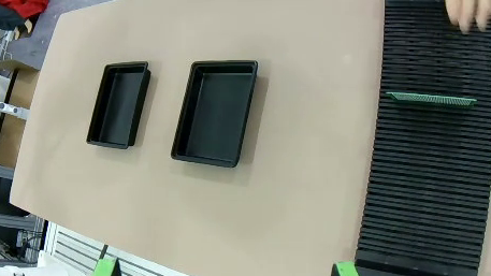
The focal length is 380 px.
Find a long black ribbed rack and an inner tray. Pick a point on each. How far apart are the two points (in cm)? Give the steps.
Long black ribbed rack: pixel (419, 248), depth ≈ 46.2 cm
Inner tray: pixel (120, 98), depth ≈ 84.0 cm
Difference across the image ≈ 55.7 cm
Depth difference = 84.0 − 46.2 = 37.8 cm
Distance = √(difference across the image² + depth difference²) = √(55.7² + 37.8²) = 67.3 cm
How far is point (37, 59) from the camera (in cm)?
272.0
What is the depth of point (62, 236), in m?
1.05
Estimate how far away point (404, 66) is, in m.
0.52
